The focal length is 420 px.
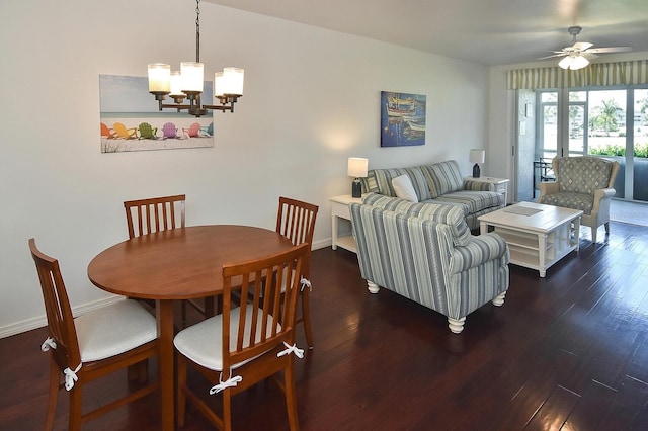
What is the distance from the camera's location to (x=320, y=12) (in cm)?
394

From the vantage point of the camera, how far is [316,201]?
4.82 m

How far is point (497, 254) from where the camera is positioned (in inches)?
122

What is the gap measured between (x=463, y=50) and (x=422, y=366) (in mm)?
4751

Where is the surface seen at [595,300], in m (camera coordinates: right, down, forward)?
(2.25, 0.71, 3.46)

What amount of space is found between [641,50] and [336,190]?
462cm

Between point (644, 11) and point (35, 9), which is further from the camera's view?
point (644, 11)

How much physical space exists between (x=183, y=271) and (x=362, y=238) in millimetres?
1690

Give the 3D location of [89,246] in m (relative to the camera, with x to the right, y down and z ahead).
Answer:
(-1.82, 0.24, 3.24)

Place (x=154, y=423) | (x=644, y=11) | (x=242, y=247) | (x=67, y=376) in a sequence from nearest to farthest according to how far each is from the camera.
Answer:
(x=67, y=376), (x=154, y=423), (x=242, y=247), (x=644, y=11)

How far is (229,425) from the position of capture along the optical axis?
1.74m

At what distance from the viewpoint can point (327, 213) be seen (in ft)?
16.4

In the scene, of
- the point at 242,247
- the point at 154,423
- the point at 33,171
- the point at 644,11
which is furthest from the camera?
the point at 644,11

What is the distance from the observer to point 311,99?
4590mm

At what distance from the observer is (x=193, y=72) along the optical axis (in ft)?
7.01

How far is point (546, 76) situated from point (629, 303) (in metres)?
4.37

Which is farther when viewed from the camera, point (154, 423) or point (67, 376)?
point (154, 423)

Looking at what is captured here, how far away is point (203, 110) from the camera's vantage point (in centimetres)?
236

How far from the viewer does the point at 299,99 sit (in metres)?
4.47

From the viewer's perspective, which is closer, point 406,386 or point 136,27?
point 406,386

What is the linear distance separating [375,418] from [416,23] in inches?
150

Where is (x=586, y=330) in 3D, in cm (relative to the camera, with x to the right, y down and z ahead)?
(187, 82, 297)

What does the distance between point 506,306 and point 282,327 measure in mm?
2246
